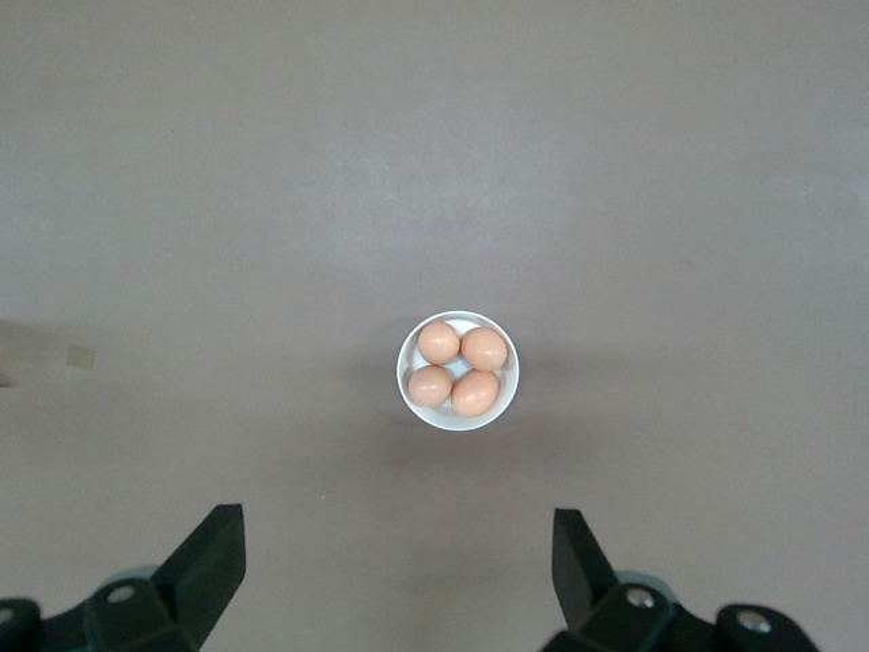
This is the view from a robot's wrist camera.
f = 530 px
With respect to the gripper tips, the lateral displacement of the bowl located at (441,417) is 1.8 cm right.
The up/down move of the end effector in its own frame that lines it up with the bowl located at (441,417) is 7.4 cm down.
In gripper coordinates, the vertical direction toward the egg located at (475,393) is down.
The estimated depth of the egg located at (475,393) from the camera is 52.1 cm.
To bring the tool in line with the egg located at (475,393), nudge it right.
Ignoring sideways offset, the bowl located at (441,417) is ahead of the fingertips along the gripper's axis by 36.4 cm.
